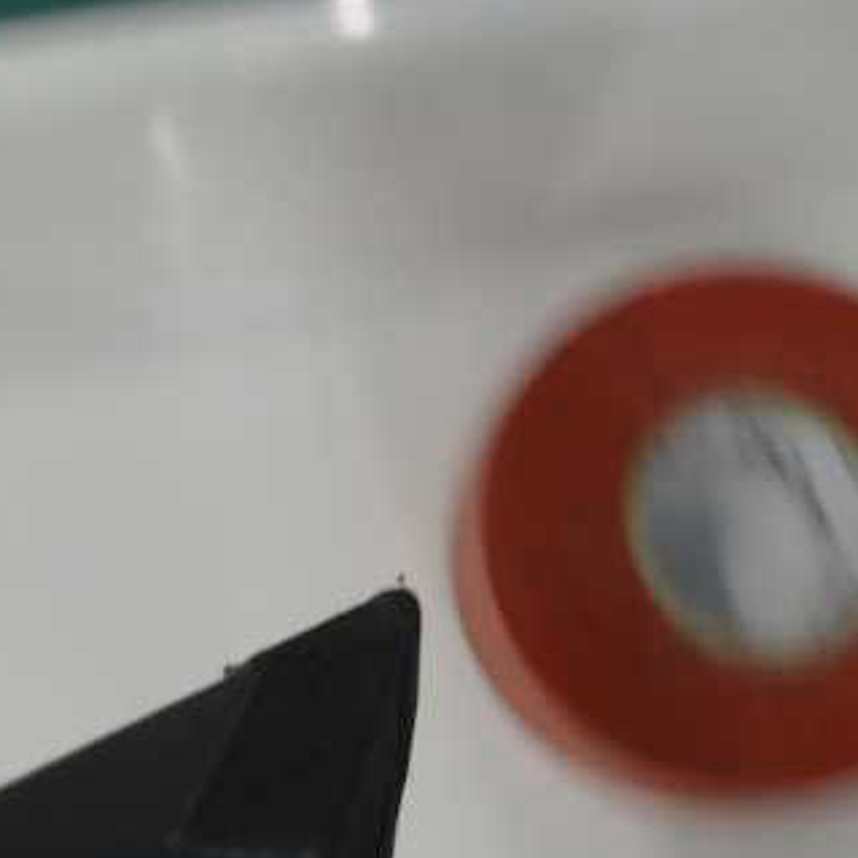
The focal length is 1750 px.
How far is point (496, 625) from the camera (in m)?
0.21
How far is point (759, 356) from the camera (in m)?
0.23
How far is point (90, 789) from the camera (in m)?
0.10
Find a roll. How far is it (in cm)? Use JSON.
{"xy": [743, 560], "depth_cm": 22.8}
